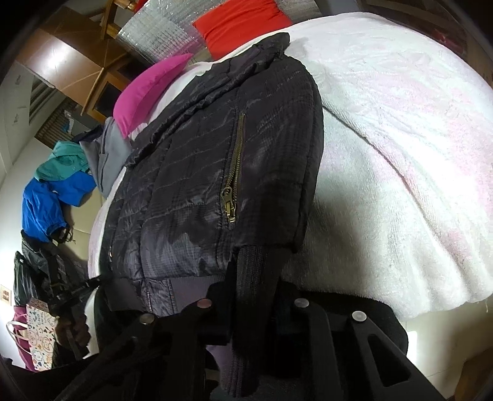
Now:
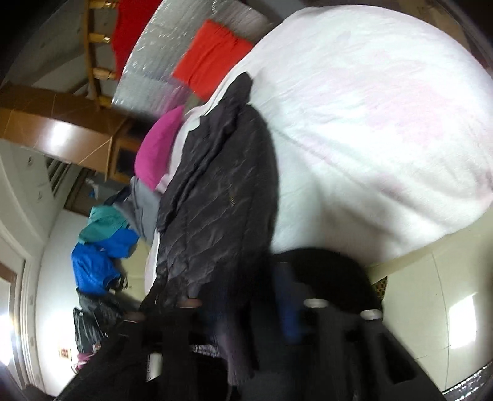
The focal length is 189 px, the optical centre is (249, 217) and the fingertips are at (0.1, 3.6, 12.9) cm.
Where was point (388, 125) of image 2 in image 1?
[470, 175]
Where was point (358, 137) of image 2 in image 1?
[441, 170]
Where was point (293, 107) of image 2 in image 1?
[357, 93]
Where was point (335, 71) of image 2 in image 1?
[413, 83]
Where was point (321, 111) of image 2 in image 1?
[398, 116]
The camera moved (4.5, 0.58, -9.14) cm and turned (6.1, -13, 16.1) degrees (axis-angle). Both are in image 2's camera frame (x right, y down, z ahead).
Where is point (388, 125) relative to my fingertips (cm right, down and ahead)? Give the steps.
Match in image 1: (470, 175)
Lens distortion: too large to triangulate
Estimated depth ≈ 12.2 cm
Right of the camera ≈ 12.6 cm
Down from the camera ≈ -8.3 cm
Offset = (right, down, depth) - fingertips = (12.6, -8.3, 12.2) - (0.1, 3.6, 12.9) = (12.5, -11.9, -0.7) cm
Would the fingertips close on that exact spot? no
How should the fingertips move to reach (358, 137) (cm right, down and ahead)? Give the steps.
Match in image 1: (441, 170)
Lens distortion: too large to triangulate
Estimated depth ≈ 14.6 cm
Right of the camera ≈ 10.3 cm
Down from the camera ≈ -7.5 cm
Offset = (right, down, depth) - fingertips = (10.3, -7.5, 14.6) - (0.1, 3.6, 12.9) = (10.2, -11.1, 1.7) cm
Would the fingertips close on that exact spot? no
